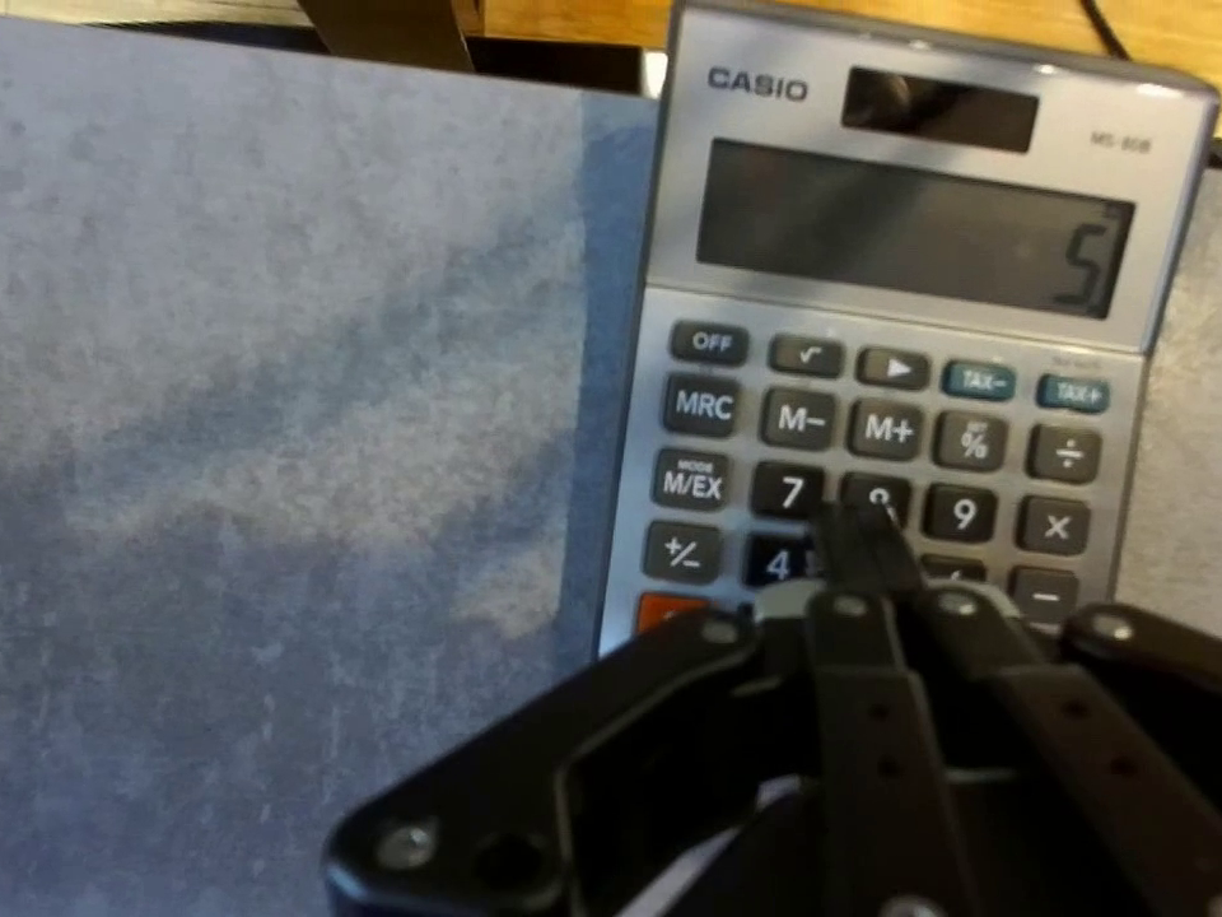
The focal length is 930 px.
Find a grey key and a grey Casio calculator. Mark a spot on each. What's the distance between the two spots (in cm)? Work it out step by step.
Grey key: pixel (1055, 520), depth ≈ 18.4 cm
Grey Casio calculator: pixel (924, 192), depth ≈ 17.5 cm
Offset across the image ≈ 6.8 cm
Depth offset = 18.4 − 17.5 = 0.9 cm
Total distance = √(offset across the image² + depth offset²) = √(6.8² + 0.9²) = 6.9 cm
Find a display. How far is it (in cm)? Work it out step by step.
Location: (822, 218)
Edges: (703, 200), (1120, 261)
Size in pixels = √((1120 − 703)² + (261 − 200)²) = 421 px
Actual size ≈ 8.1 cm
Distance from the camera = focal length × actual size / size in pixels = 930 × 8.1 / 421 = 17.9 cm
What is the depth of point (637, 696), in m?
0.106
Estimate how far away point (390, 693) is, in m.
0.190
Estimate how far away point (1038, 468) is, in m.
0.183
